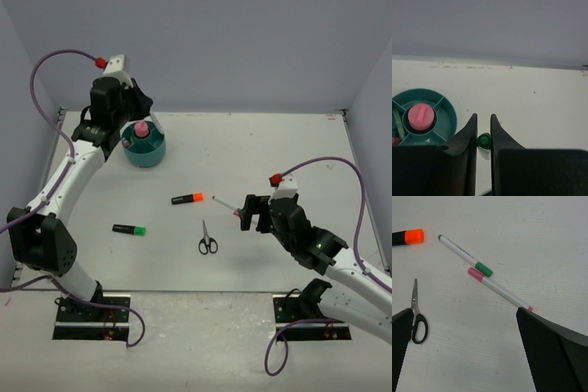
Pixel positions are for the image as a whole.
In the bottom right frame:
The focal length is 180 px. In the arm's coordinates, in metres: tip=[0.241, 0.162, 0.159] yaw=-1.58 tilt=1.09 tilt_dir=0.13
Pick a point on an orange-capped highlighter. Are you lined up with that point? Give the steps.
Orange-capped highlighter: pixel (400, 237)
Spot straight below the gripper: (488, 315)
Offset right in the image ≈ -0.162 m
Offset up in the image ≈ 0.148 m
Image right, in the arm's axes = (cos(yaw), sin(yaw)) = (cos(-1.58), sin(-1.58)) = (-0.009, -1.000)
Image up, in the arm's axes = (-sin(yaw), cos(yaw)) = (1.000, -0.009)
Move = offset right × image right + offset up × image up = -0.162 × (-0.009, -1.000) + 0.148 × (1.000, -0.009) = (0.149, 0.161) m
Target = tip + move = (0.241, 0.162) + (0.149, 0.161) = (0.390, 0.323) m
Distance to move = √(0.149² + 0.161²) = 0.219 m
Lined up (within 0.02 m)? 0.219 ≥ 0.02, so no
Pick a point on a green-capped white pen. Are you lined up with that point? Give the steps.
Green-capped white pen: pixel (465, 255)
Spot straight below the gripper: (488, 315)
Offset right in the image ≈ -0.037 m
Offset up in the image ≈ 0.105 m
Image right, in the arm's axes = (cos(yaw), sin(yaw)) = (cos(-1.58), sin(-1.58)) = (-0.009, -1.000)
Image up, in the arm's axes = (-sin(yaw), cos(yaw)) = (1.000, -0.009)
Move = offset right × image right + offset up × image up = -0.037 × (-0.009, -1.000) + 0.105 × (1.000, -0.009) = (0.105, 0.036) m
Target = tip + move = (0.241, 0.162) + (0.105, 0.036) = (0.346, 0.198) m
Distance to move = √(0.105² + 0.036²) = 0.111 m
Lined up (within 0.02 m)? 0.111 ≥ 0.02, so no
